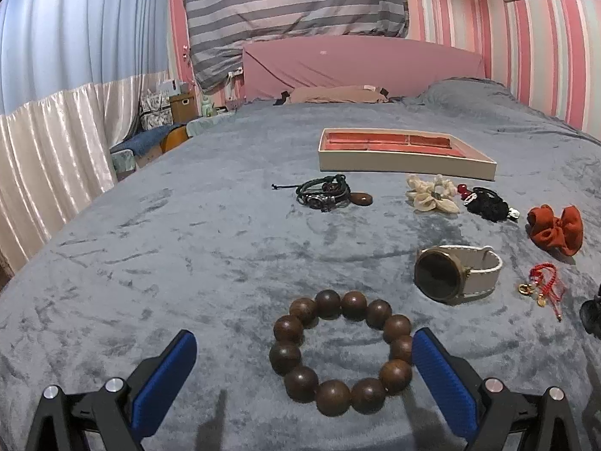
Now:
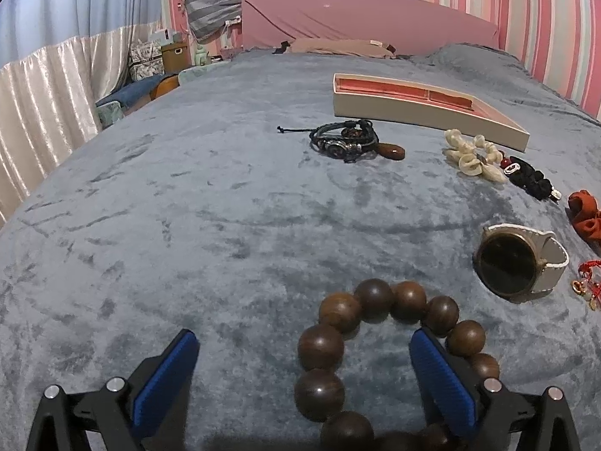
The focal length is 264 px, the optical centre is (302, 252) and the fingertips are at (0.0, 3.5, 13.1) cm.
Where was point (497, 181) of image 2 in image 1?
[452, 212]
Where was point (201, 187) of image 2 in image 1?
[213, 235]
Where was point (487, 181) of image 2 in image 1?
[442, 213]
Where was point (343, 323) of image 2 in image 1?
[302, 315]
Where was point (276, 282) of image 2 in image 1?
[264, 295]
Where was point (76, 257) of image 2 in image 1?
[117, 282]
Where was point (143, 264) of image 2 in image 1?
[173, 286]
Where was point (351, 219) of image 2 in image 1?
[319, 254]
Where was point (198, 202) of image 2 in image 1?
[211, 245]
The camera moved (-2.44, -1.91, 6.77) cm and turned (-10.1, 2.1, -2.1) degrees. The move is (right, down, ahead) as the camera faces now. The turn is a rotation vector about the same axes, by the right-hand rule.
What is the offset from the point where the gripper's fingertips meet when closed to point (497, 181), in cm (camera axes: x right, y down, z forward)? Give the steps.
Match in image 1: (452, 212)
Lens distortion: too large to triangulate
Depth by eye ≈ 19.8 cm
Right of the camera ≈ 19.1 cm
Down from the camera ≈ -6.9 cm
Offset = (right, down, depth) - fingertips = (19.1, -6.9, 19.8) - (0.0, 3.5, 13.1) = (19.1, -10.4, 6.7) cm
Would the fingertips close on that exact spot? no
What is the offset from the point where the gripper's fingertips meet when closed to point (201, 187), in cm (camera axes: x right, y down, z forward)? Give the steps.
Match in image 1: (213, 235)
Lens distortion: small
Corrected for the turn = (213, 235) rotated by (10.1, -2.1, 2.1) degrees = (201, 183)
Disparity in y = 183 - 187 = -4 px, too small to triangulate
Depth by eye ≈ 20.2 cm
Right of the camera ≈ -8.3 cm
Down from the camera ≈ -5.4 cm
Offset = (right, down, depth) - fingertips = (-8.3, -5.4, 20.2) - (0.0, 3.5, 13.1) = (-8.3, -8.9, 7.1) cm
Would the fingertips close on that exact spot? no
